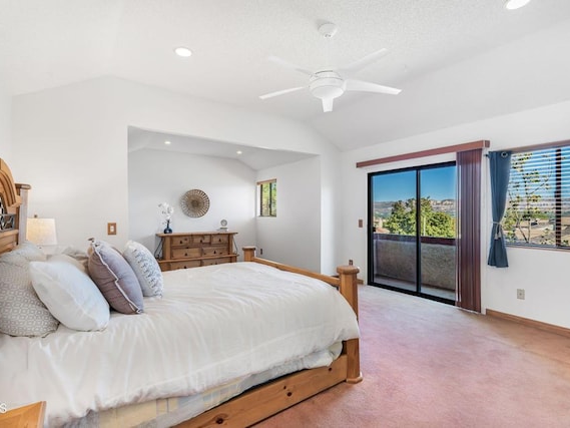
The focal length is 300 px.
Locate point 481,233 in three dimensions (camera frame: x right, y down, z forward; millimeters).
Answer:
(2389, 232, 3661)

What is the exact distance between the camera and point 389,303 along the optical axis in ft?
13.4

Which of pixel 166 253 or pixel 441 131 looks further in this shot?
pixel 166 253

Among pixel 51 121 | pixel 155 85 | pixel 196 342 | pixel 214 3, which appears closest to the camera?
pixel 196 342

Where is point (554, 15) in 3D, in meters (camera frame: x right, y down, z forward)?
(2.06, -1.51, 2.30)

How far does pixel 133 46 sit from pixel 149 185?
339 centimetres

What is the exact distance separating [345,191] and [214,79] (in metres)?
3.01

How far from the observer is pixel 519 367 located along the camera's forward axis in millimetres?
2410

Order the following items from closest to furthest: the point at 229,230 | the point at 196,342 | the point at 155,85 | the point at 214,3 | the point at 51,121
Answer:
the point at 196,342 < the point at 214,3 < the point at 51,121 < the point at 155,85 < the point at 229,230

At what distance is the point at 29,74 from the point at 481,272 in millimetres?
4969

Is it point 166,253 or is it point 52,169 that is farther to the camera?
point 166,253

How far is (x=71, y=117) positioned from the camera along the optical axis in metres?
2.92

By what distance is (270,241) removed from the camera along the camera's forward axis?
6.34 m

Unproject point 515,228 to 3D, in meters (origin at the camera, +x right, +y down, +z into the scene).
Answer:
(2.67, 0.16, 3.48)

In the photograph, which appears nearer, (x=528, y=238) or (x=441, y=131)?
(x=528, y=238)

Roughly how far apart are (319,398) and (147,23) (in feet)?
9.61

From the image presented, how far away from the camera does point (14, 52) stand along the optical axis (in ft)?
6.76

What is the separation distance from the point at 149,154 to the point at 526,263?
19.3 feet

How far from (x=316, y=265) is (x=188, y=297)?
3447mm

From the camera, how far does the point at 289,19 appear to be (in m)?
2.21

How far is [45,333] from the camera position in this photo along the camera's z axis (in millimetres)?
1324

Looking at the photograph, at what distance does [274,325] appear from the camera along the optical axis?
1.80 meters

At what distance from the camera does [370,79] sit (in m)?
3.27
